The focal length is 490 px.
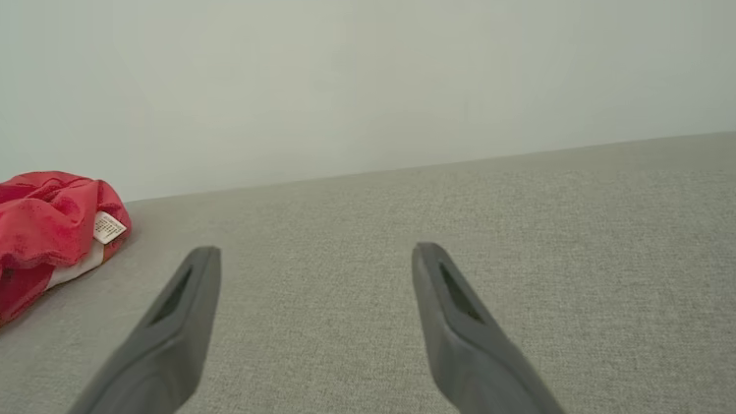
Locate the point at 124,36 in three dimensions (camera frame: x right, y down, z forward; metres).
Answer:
(-0.348, -0.243, 0.684)

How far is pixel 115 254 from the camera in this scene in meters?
0.431

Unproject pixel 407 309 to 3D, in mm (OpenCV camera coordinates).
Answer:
(22, 57, 267)

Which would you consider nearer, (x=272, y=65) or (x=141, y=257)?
(x=141, y=257)

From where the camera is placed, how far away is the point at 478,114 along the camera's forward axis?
606mm

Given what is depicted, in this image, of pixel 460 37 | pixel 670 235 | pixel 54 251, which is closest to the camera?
pixel 670 235

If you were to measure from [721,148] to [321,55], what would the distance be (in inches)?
17.07

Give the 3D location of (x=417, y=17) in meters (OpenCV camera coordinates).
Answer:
(0.055, -0.216, 0.573)

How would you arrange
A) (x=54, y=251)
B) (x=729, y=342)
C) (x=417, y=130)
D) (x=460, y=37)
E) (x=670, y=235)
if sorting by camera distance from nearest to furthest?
(x=729, y=342) < (x=670, y=235) < (x=54, y=251) < (x=460, y=37) < (x=417, y=130)

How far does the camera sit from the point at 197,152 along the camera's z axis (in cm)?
74.2

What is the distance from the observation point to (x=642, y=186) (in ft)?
1.070

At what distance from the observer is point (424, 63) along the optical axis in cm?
59.4

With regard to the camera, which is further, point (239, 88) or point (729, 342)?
point (239, 88)

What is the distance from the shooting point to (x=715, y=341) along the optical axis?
0.206m

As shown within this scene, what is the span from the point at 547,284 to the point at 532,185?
0.401 feet

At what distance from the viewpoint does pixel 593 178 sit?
35.2 centimetres

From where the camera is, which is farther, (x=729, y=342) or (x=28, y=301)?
(x=28, y=301)

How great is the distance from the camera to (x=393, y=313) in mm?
266

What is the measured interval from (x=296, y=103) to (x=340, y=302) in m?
0.430

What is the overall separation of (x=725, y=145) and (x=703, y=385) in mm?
239

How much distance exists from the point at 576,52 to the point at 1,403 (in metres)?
0.607

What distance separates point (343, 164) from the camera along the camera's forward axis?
68.3 cm

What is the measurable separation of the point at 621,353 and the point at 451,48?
0.442 meters
